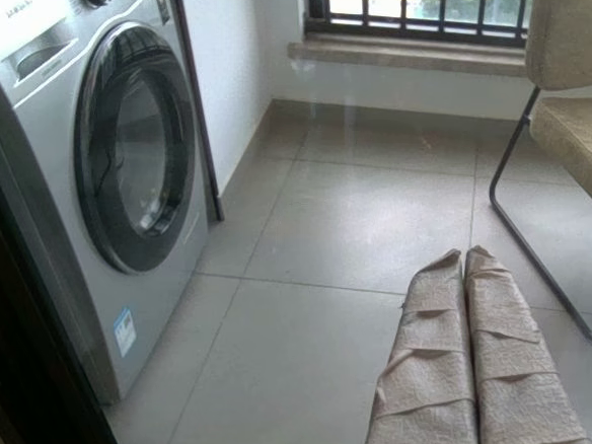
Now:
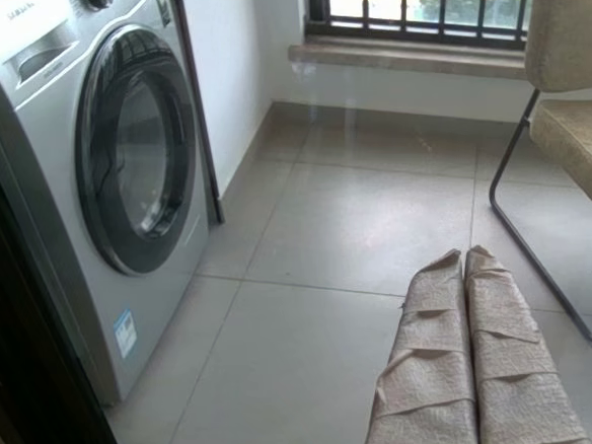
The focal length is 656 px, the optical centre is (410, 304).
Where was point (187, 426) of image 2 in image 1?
[186, 424]
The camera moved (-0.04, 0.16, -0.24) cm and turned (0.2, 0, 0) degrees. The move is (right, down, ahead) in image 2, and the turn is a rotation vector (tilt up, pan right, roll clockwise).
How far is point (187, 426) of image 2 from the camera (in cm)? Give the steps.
Match in image 1: (186, 424)
Lens distortion: small
Without the rotation = (186, 424) rotated by (-0.2, 0, 0) degrees = (186, 426)
Shift in x = 186 - 187 = -1 px, too small to triangulate
Estimated depth ≈ 133.5 cm
